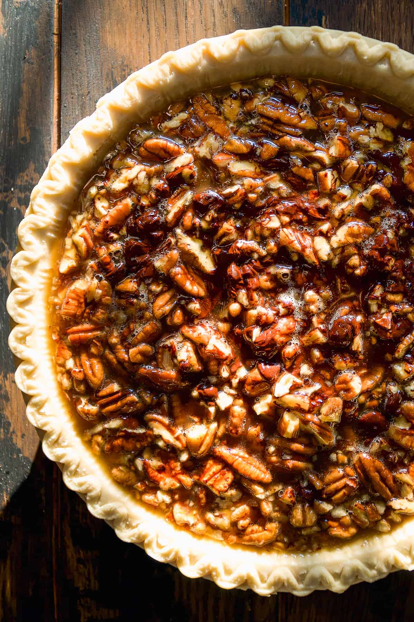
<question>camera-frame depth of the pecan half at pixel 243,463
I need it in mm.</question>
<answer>About 298 mm from the camera.</answer>
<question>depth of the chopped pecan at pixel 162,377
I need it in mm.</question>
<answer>About 298 mm from the camera.</answer>
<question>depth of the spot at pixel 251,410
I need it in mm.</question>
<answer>About 303 mm from the camera.</answer>
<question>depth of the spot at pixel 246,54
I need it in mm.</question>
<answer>About 295 mm from the camera.</answer>
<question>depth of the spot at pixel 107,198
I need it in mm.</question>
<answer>About 304 mm from the camera.</answer>
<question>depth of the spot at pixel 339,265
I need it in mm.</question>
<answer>About 301 mm from the camera.</answer>
